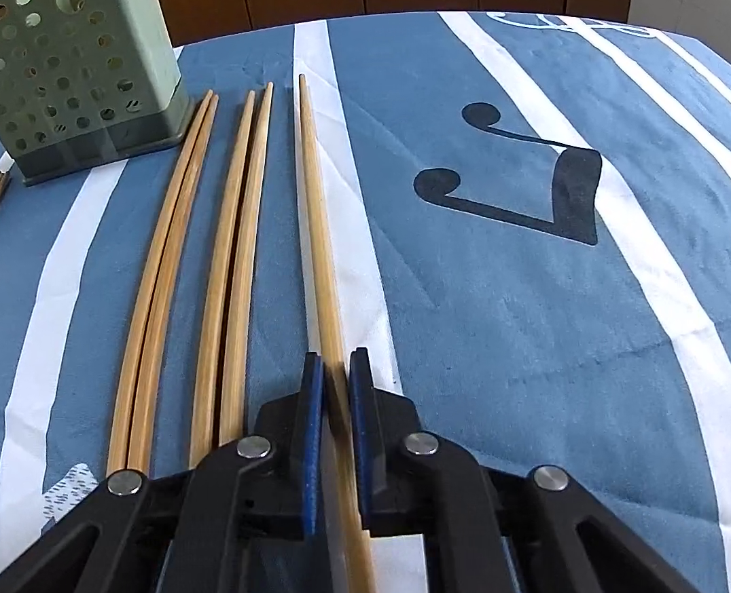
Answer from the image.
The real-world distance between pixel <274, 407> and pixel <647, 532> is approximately 5 inches.
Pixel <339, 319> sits 6 inches from the camera.
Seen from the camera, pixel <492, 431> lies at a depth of 5 inches.
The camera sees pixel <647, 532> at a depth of 4 inches.
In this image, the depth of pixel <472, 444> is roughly 5 inches.
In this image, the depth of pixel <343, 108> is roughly 9 inches.
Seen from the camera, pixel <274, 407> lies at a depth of 4 inches.
